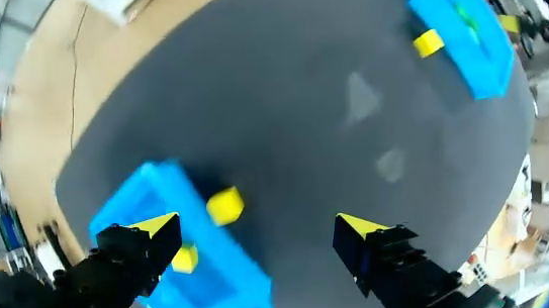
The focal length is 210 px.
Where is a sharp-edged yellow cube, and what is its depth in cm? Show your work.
Pixel: (224, 207)
Opposite edges: (218, 192), (233, 221)
Size in the image = sqrt((233 - 218)^2 + (221 - 192)^2) = 33 px
True size ≈ 3.9 cm
Distance = focal length * true size / size in the image = 210 * 3.9 / 33 = 24.8 cm
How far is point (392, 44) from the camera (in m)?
0.25
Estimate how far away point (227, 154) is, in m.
0.27
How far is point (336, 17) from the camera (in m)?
0.26
